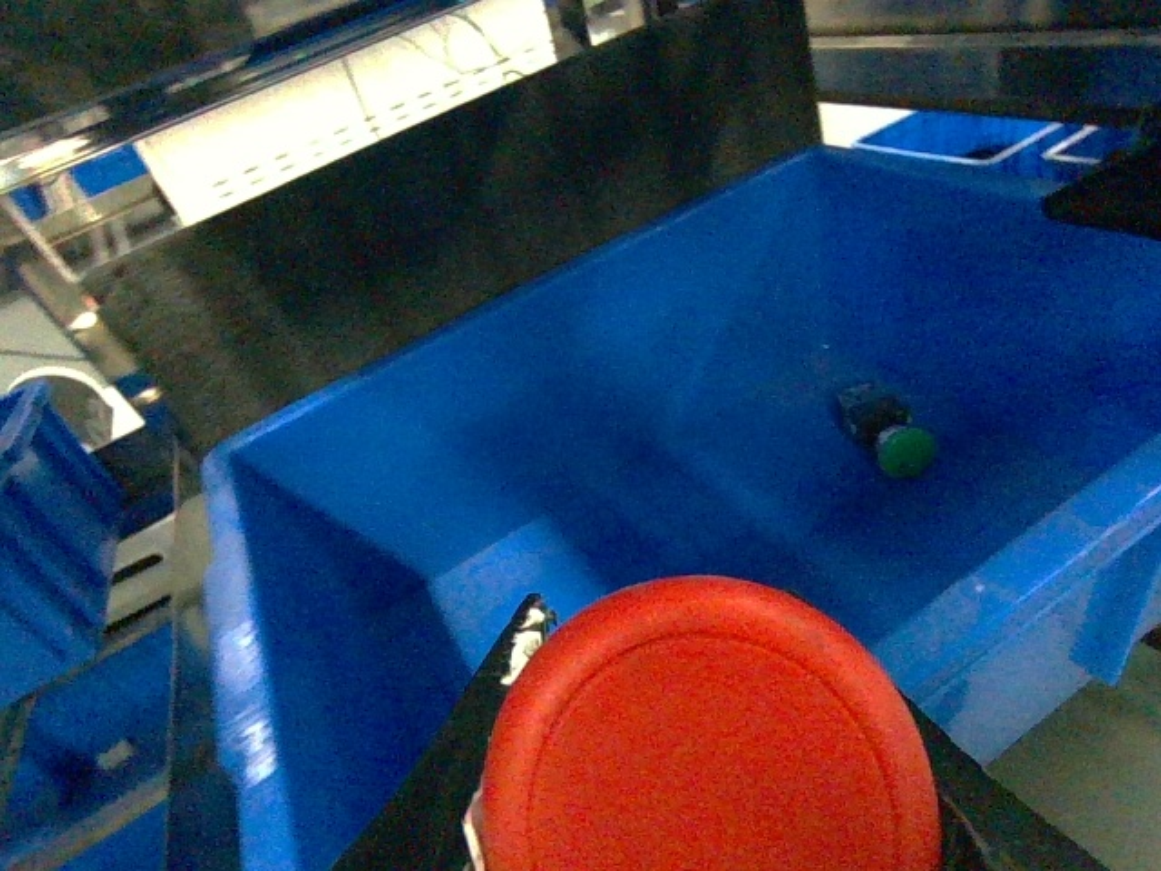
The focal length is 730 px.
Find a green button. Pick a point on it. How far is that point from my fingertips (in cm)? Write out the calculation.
Where the fingertips would meet: at (660, 618), depth ≈ 10.0 cm
Green button: at (904, 445), depth ≈ 46.9 cm
Ahead = object depth − fingertip depth = 46.9 − 10.0 = 36.9 cm
Right of the fingertips ≈ 18.9 cm
Down from the fingertips ≈ -2.7 cm
Total distance = √(ahead² + right² + down²) = √(36.9² + 18.9² + (-2.7)²) = 41.5 cm
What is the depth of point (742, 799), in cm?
6.3
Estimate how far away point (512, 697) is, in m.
0.06
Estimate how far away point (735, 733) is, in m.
0.06
